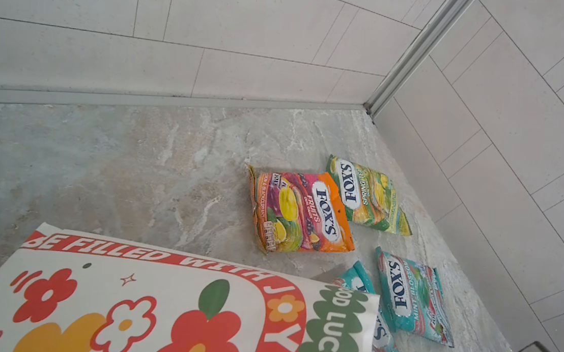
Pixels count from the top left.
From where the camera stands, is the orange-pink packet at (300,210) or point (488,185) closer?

the orange-pink packet at (300,210)

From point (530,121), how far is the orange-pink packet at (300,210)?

about 48.0 centimetres

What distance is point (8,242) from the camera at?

about 36.6 centimetres

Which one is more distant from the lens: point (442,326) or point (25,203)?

point (442,326)

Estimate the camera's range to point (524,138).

about 61.1 centimetres

